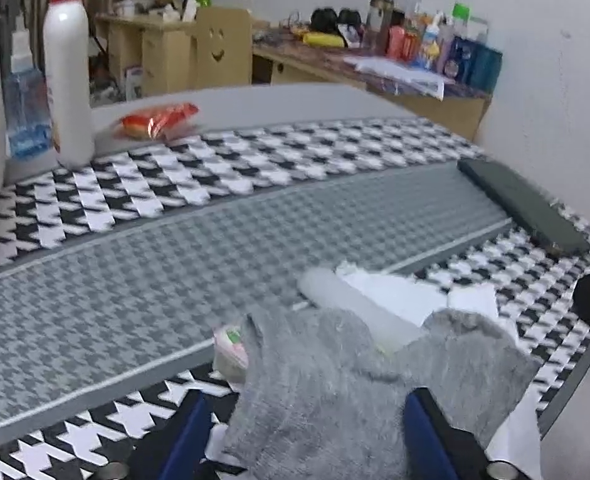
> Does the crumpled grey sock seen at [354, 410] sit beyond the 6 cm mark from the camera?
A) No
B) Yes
B
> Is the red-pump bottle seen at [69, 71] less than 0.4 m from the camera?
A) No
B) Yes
B
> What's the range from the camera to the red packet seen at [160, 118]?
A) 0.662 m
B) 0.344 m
B
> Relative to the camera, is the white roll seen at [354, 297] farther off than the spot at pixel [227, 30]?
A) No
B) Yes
A
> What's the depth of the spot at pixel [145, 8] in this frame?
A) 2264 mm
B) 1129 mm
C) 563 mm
A
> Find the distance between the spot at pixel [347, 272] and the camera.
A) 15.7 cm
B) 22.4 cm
B
